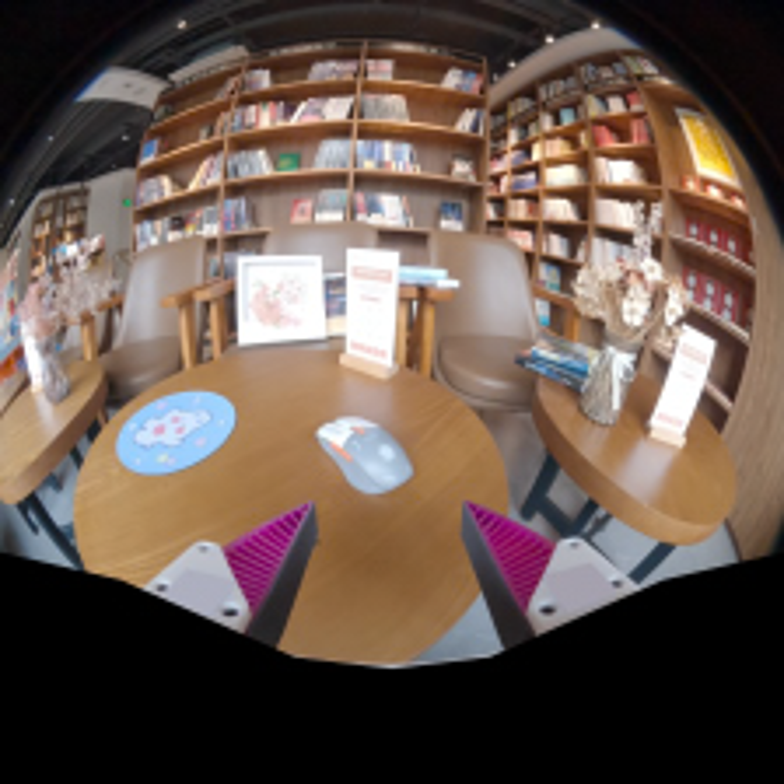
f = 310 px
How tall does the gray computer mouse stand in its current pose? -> 3.8 centimeters
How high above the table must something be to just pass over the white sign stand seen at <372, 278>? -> 20.2 centimeters
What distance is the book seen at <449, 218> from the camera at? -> 183.7 centimeters
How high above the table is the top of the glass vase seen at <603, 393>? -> 14.8 centimeters
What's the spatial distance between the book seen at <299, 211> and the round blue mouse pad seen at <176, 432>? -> 199.5 centimeters
